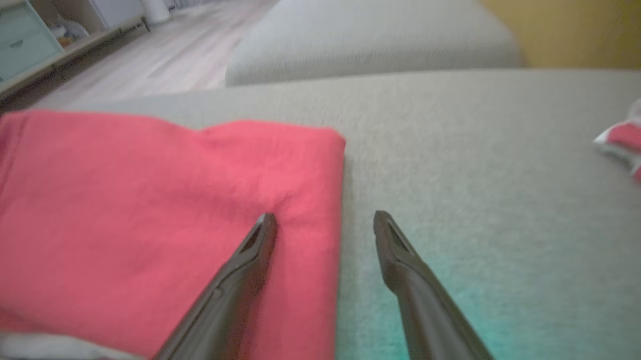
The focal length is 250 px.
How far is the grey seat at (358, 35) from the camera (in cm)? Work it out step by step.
Actual size ≈ 49.4 cm
Opposite edges: (240, 44), (504, 26)
Apparent size = √((504 - 240)² + (44 - 26)²) = 265 px
Distance from the camera = focal length · actual size / apparent size = 250 · 49.4 / 265 = 46.6 cm
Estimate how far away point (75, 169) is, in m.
0.128
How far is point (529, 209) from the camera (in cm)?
12.1
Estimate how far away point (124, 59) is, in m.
1.786
